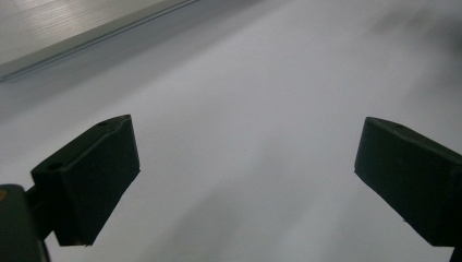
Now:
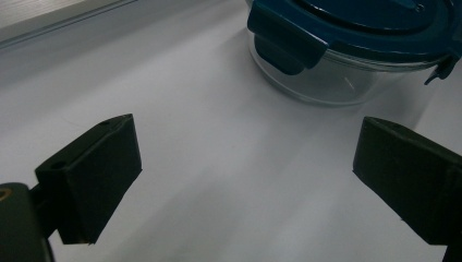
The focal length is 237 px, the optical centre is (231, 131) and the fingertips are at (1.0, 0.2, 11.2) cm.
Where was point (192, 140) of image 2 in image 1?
[206, 145]
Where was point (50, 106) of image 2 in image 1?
[80, 116]
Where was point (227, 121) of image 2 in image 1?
[239, 126]
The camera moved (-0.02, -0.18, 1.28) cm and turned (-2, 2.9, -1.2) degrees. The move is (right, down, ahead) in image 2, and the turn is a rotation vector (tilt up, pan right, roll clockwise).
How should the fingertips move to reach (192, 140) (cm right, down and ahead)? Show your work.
In image 1: (206, 145)
Lens distortion: small
Without the rotation = (206, 145) rotated by (2, -2.9, 1.2) degrees = (194, 136)
Parallax in y = 136 - 140 = -4 px, too small to triangulate
Depth by eye ~ 15.6 cm
Right of the camera = (x - centre x) * depth / focal length = (192 - 231) * 15.6 / 237 = -2.6 cm
Down from the camera = (y - centre y) * depth / focal length = (140 - 131) * 15.6 / 237 = 0.6 cm
From the fingertips = (right, down, depth) - fingertips = (-2.6, 0.6, 15.6) - (1.0, 0.2, 11.2) = (-3.6, 0.4, 4.4) cm
Is that point where the fingertips would close? no
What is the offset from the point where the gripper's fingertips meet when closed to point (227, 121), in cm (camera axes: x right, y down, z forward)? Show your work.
In image 1: (239, 126)
Lens distortion: small
Without the rotation = (239, 126) rotated by (2, -2.9, 1.2) degrees = (227, 118)
Parallax in y = 118 - 121 = -3 px, too small to triangulate
Depth by eye ~ 16.7 cm
Right of the camera = (x - centre x) * depth / focal length = (227 - 231) * 16.7 / 237 = -0.3 cm
Down from the camera = (y - centre y) * depth / focal length = (121 - 131) * 16.7 / 237 = -0.7 cm
From the fingertips = (right, down, depth) - fingertips = (-0.3, -0.7, 16.7) - (1.0, 0.2, 11.2) = (-1.3, -0.9, 5.5) cm
Is that point where the fingertips would close? no
